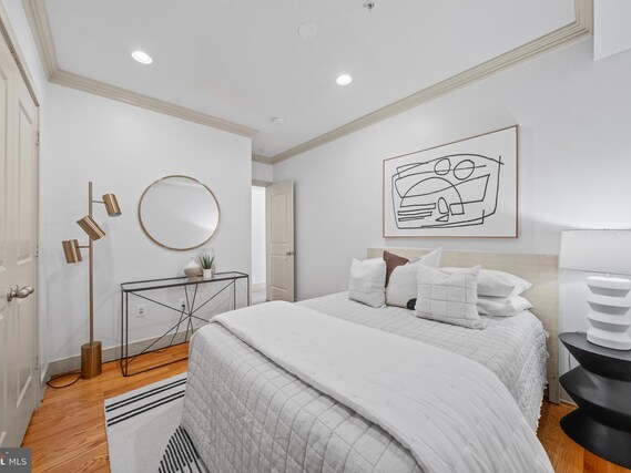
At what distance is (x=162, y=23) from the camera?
5.97ft

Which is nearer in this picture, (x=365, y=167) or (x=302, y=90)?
(x=302, y=90)

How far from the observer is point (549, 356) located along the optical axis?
6.63 feet

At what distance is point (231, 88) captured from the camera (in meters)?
2.61

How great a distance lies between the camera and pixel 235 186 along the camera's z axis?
138 inches

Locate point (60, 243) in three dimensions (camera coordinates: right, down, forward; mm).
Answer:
(-2244, 58, 2339)

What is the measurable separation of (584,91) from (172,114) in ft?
11.8

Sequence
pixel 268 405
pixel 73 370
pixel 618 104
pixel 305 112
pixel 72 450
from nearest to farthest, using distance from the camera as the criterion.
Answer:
pixel 268 405 → pixel 72 450 → pixel 618 104 → pixel 73 370 → pixel 305 112

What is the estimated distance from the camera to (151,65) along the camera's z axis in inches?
88.9

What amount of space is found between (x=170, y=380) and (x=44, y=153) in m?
2.17

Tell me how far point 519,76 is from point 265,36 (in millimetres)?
1988

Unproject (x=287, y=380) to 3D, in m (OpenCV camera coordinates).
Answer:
(-0.11, 0.58, 1.09)

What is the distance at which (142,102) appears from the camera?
2.74 m

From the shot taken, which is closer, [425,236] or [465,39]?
[465,39]

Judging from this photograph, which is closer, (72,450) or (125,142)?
(72,450)

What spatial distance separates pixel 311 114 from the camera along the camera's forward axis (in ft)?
10.4

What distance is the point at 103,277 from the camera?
2.56 meters

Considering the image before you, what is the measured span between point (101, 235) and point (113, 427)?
57.2 inches

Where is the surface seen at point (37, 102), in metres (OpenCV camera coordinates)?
(-1.92, -0.92, 1.83)

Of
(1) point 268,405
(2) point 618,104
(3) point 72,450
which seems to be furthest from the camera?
(2) point 618,104

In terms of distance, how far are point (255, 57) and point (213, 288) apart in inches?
97.1

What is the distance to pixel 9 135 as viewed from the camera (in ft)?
4.23

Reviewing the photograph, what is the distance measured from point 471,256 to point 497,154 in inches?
34.2
